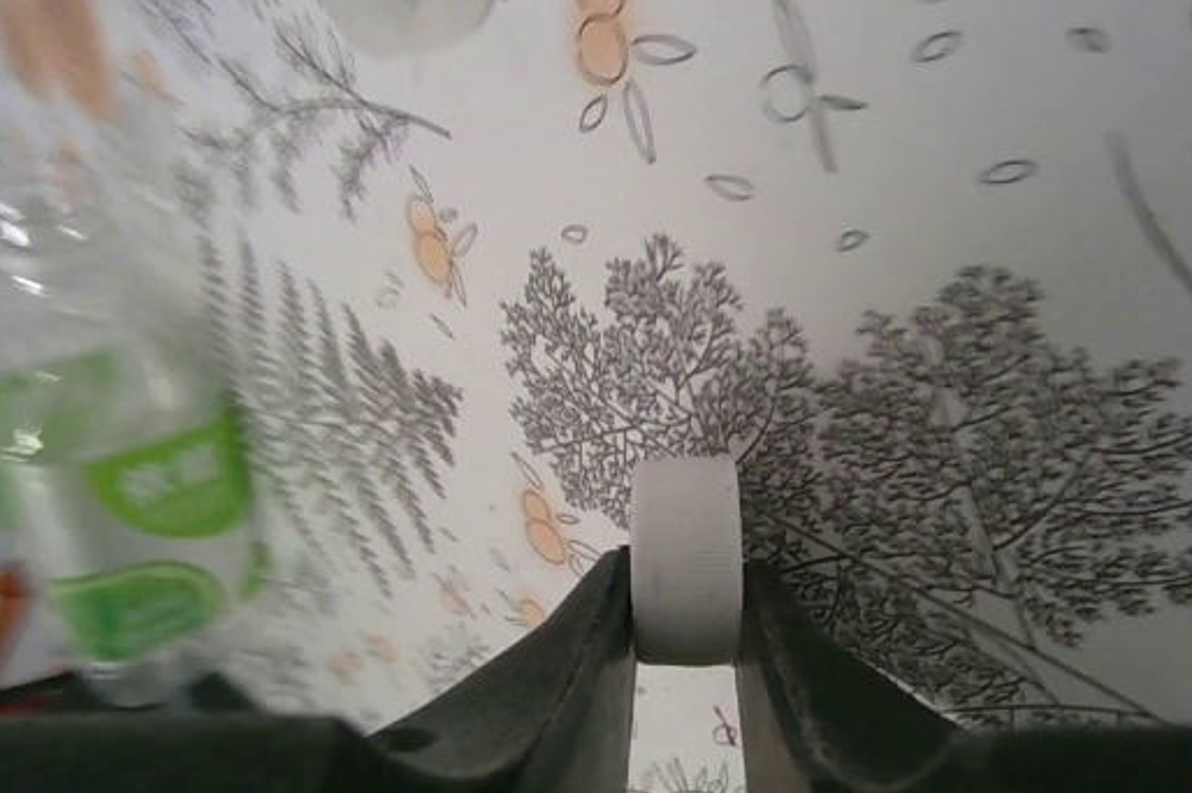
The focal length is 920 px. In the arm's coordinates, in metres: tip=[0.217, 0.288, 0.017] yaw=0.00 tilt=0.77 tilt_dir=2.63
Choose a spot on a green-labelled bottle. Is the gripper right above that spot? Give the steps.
Green-labelled bottle: pixel (126, 462)
Where the gripper would land: (716, 554)
Gap right in the image ≈ -0.176 m
Gap up in the image ≈ -0.033 m (as if seen from straight overhead; perspective puts the point's pixel above the landing spot)
Image right, in the arm's axes = (cos(yaw), sin(yaw)) = (cos(0.00), sin(0.00)) = (1.000, 0.000)
Image up, in the arm's axes = (-sin(yaw), cos(yaw)) = (0.000, 1.000)
Move = gap right × image right + gap up × image up = -0.176 × (1.000, 0.000) + (-0.033) × (0.000, 1.000) = (-0.176, -0.033) m
Goal = tip + move = (0.217, 0.288) + (-0.176, -0.033) = (0.041, 0.255) m
Distance to move = √((-0.176)² + (-0.033)²) = 0.179 m
Lined up (within 0.02 m)? 0.179 ≥ 0.02, so no
